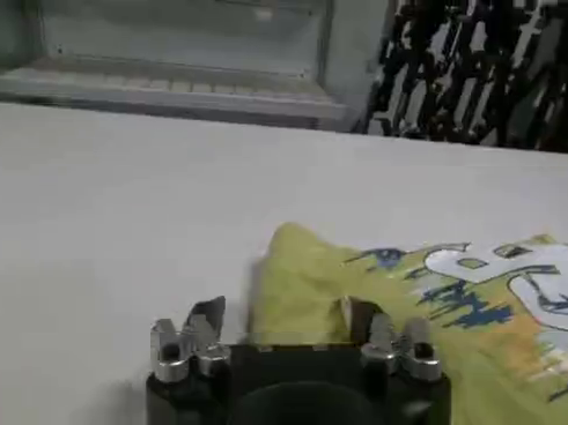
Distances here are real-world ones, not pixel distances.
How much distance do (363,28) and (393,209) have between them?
0.767 m

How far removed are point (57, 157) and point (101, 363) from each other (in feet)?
0.917

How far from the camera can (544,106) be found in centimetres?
132.6

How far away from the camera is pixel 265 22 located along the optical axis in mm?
1240

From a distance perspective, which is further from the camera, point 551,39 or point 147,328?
point 551,39

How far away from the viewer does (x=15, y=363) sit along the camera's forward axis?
0.171 metres

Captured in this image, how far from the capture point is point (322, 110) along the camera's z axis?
1011 millimetres

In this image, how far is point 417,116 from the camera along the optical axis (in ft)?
3.814

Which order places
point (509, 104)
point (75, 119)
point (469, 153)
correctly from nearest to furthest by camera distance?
point (75, 119)
point (469, 153)
point (509, 104)

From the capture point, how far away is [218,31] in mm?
1227

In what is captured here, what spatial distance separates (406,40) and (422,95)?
0.189 meters

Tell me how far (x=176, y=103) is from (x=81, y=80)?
25.2cm

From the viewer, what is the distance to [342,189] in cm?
40.5

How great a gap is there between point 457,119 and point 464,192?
977mm

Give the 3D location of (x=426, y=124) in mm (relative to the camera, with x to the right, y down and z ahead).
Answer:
(415, -259, 1144)

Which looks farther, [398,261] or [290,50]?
[290,50]

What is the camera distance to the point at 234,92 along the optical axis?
1053 mm

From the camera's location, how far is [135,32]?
1183 mm

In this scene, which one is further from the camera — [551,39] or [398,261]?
[551,39]

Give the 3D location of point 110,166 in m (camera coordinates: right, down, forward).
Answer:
(-0.177, -0.046, 0.379)

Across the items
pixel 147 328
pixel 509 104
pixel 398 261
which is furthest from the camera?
pixel 509 104

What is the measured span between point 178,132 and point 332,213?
0.842ft

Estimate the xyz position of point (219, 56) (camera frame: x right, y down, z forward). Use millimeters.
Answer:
(-217, -521, 1263)
